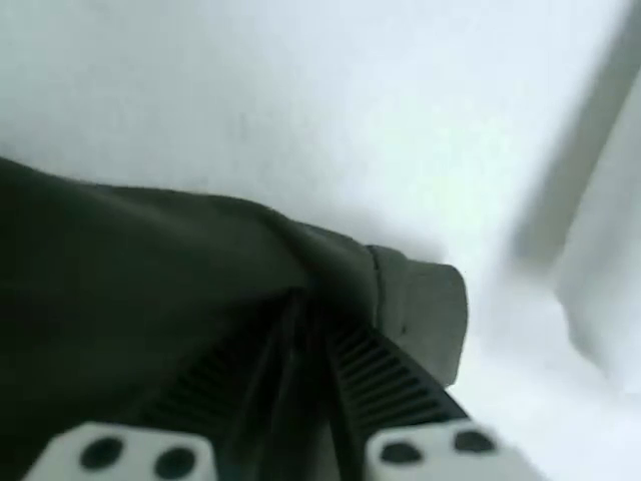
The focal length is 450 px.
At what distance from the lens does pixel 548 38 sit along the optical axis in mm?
107

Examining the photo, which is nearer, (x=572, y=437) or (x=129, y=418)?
(x=129, y=418)

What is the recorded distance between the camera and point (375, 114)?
0.361 feet

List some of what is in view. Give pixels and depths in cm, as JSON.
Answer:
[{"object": "folded white shirt", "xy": [611, 272], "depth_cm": 9.7}, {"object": "hem", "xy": [416, 302], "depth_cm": 11.6}]

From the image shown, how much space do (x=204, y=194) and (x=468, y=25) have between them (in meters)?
0.074

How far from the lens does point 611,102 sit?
0.363 ft

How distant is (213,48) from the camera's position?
10.5cm

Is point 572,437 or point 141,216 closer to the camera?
point 141,216

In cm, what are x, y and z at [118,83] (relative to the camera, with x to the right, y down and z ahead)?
(-5.0, -3.7, 10.7)

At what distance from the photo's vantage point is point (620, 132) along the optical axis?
0.339 feet

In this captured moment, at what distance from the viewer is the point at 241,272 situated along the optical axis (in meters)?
0.116

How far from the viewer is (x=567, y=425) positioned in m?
0.133

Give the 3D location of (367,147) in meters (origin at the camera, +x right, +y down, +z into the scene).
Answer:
(0.009, -0.023, 0.112)

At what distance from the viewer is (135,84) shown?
0.350ft

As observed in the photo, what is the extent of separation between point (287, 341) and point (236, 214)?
3.5 centimetres

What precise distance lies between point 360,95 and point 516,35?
39mm

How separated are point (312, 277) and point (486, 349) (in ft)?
0.174

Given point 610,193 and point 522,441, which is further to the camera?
point 522,441
